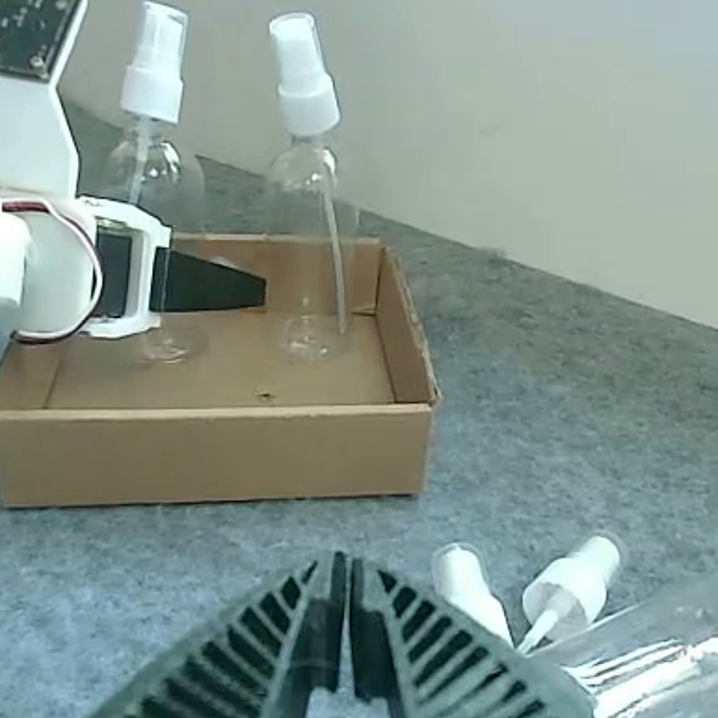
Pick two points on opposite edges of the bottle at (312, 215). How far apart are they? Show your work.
True size ≈ 14.8 cm
Endpoints: (312, 17), (312, 359)
Size in pixels = 359 − 17 = 342 px
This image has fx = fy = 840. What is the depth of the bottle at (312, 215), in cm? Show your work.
Distance = focal length × true size / size in pixels = 840 × 14.8 / 342 = 36.4 cm
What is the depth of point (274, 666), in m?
0.10
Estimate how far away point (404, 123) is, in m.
0.52
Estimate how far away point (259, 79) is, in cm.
56.8
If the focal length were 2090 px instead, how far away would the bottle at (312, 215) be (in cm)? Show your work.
Distance = focal length × true size / size in pixels = 2090 × 14.8 / 342 = 90.4 cm
